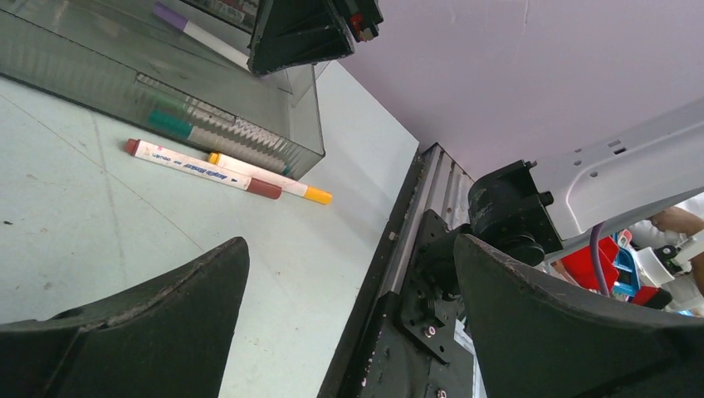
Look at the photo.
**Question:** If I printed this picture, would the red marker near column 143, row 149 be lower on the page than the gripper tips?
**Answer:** no

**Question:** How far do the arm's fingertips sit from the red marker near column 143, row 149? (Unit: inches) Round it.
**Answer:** approx. 7 inches

